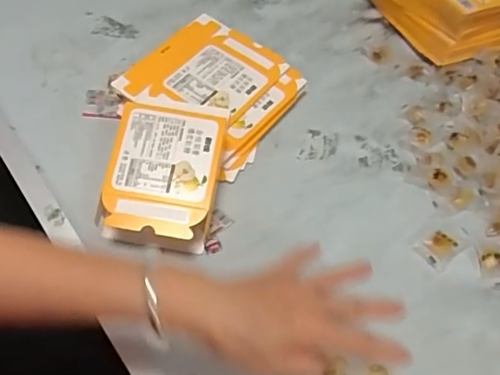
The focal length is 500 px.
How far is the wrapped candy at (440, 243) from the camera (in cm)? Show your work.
Edge pixels: (419, 256), (459, 220)
Real size ≈ 5.4 cm
Apparent size = √((459 - 419)² + (256 - 220)²) = 54 px
Distance from the camera = focal length · real size / apparent size = 500 · 5.4 / 54 = 50.0 cm
